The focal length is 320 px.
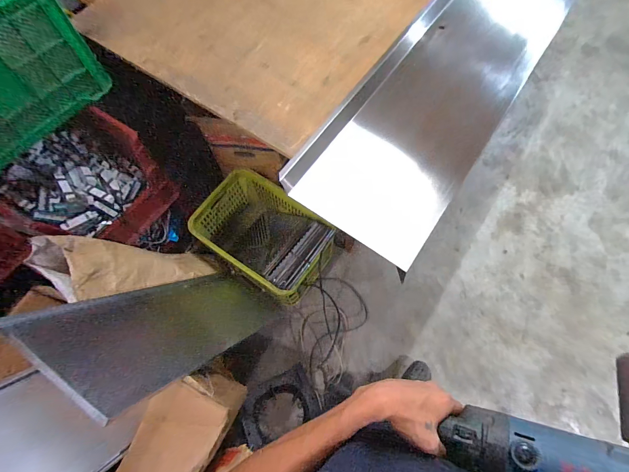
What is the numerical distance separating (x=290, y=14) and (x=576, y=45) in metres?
1.91

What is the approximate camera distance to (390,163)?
0.86 metres

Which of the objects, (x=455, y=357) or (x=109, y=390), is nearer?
(x=109, y=390)

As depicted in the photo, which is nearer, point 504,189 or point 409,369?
point 409,369

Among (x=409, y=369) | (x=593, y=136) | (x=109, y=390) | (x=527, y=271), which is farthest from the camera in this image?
(x=593, y=136)

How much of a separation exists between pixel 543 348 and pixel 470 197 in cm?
73.5

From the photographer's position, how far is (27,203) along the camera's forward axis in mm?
1020

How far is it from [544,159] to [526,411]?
125.0 cm

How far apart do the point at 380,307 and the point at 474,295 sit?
429 millimetres

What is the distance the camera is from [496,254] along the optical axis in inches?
56.96

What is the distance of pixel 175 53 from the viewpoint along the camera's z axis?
922 mm

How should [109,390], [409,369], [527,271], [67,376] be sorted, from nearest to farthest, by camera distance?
[67,376] < [109,390] < [409,369] < [527,271]

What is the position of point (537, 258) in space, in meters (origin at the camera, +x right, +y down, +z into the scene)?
(1.046, 0.106, 1.434)

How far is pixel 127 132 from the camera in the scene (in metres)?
1.07

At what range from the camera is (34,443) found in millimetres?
707

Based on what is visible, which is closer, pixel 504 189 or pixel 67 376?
pixel 67 376

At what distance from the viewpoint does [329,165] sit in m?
0.82

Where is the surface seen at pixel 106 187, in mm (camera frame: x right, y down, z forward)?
(-678, -156, 1077)

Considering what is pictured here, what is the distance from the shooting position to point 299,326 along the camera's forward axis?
1.32 metres

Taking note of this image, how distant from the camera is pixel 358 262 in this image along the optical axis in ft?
4.64

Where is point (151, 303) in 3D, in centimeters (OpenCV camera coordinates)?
(-51.7, 21.8, 102.9)

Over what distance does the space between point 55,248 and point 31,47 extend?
0.49 meters

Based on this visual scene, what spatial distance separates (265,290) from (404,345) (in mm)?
637
